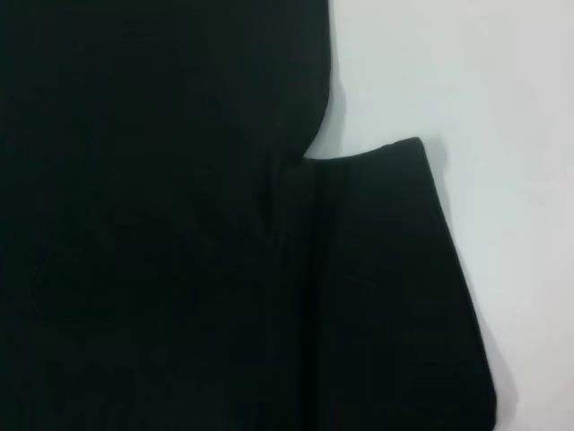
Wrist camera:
Q: Find the depth of the sleeve at column 395, row 287.
A: 21.8cm.
Q: How far is the spot at pixel column 55, row 25 from where the picture was taken?
A: 33.6cm.
Q: Tell which is farther away: the spot at pixel column 522, row 130 or the spot at pixel column 18, row 243.
A: The spot at pixel column 18, row 243.
Q: Could you estimate how far the spot at pixel column 261, row 295 is from the camera?
A: 23.5cm.
Q: Depth to the spot at pixel column 532, row 265, please.
A: 20.7cm.
